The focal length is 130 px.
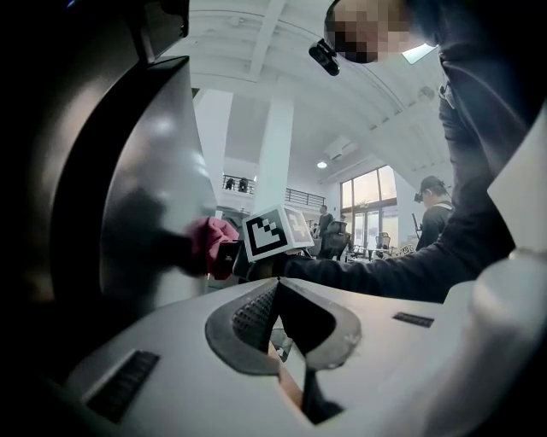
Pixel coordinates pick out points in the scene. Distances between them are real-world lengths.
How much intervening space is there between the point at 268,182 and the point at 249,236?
769 mm

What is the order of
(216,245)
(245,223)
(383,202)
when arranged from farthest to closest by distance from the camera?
(383,202) → (216,245) → (245,223)

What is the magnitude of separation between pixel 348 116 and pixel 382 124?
61.9cm

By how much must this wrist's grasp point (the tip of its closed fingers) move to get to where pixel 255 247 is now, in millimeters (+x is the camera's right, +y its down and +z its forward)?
(-38, -5, 70)

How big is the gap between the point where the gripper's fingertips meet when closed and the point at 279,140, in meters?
1.09

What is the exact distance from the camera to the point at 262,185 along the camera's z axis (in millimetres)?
891

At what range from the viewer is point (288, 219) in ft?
0.58

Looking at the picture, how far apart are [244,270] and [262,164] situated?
2.772 ft

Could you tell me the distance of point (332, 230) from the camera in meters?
1.78

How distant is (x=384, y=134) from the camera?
1.43 metres

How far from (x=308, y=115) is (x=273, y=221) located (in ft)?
6.13

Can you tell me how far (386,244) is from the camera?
10.829ft

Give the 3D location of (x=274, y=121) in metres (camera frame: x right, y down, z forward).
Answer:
(-0.009, -0.815, 0.990)

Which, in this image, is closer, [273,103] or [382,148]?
[273,103]

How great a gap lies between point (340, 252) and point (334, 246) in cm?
14.4

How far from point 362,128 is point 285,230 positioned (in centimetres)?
230.5

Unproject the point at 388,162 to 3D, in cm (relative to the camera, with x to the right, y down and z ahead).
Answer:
(217.0, -100.0, 192.0)

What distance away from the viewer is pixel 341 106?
4.466ft

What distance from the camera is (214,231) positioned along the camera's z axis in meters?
0.24

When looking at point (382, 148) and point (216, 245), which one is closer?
point (216, 245)

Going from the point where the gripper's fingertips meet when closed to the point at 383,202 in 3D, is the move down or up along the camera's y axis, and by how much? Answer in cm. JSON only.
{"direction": "up", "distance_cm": 53.7}

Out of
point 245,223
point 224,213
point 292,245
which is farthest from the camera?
point 224,213

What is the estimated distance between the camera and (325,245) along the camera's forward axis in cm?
181.3

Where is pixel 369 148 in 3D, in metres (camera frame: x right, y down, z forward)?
(1.566, -1.110, 1.737)

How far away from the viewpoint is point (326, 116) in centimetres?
139.1

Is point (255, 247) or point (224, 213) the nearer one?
point (255, 247)

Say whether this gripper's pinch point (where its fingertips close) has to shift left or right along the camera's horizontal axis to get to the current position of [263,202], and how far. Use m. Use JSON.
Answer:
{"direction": "left", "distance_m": 0.091}
